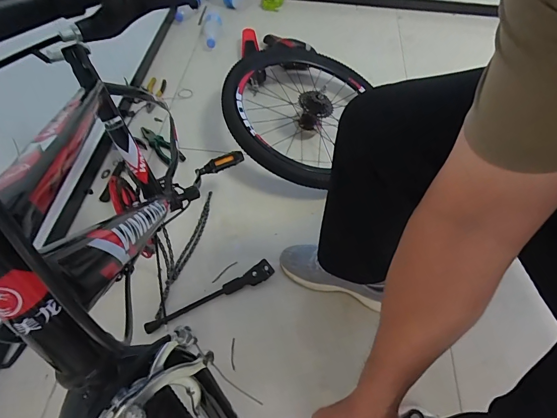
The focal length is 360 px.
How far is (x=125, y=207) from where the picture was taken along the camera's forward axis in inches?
24.85

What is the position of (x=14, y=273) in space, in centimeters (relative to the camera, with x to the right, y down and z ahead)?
(-14.0, 3.4, 19.0)

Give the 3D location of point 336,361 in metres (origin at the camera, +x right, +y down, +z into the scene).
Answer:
(0.125, 0.327, 0.767)

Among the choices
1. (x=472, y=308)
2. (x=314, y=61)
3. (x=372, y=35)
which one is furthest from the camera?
(x=372, y=35)

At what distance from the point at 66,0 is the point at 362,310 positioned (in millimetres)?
792

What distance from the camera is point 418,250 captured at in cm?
33.1

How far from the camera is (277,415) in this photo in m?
0.676

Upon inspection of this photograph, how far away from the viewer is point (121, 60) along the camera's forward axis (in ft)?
3.368

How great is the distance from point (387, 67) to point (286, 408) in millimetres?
1357

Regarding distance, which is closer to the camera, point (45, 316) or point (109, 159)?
point (45, 316)

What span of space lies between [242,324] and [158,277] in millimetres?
222

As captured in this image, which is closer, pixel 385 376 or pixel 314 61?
pixel 385 376

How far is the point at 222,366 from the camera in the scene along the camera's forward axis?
2.395ft

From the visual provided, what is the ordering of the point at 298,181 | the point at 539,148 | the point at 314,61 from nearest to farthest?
1. the point at 539,148
2. the point at 298,181
3. the point at 314,61

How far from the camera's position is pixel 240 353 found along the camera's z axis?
2.484ft

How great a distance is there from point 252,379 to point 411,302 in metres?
0.493

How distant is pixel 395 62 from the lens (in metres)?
1.525

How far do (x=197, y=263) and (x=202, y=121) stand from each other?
508 millimetres

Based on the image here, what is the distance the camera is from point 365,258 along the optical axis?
69.3 cm

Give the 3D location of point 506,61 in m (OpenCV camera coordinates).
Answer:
(0.149, -0.096, 0.234)

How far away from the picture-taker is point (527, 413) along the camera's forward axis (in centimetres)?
33.6

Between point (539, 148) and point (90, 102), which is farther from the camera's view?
point (90, 102)

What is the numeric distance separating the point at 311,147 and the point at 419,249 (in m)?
0.791
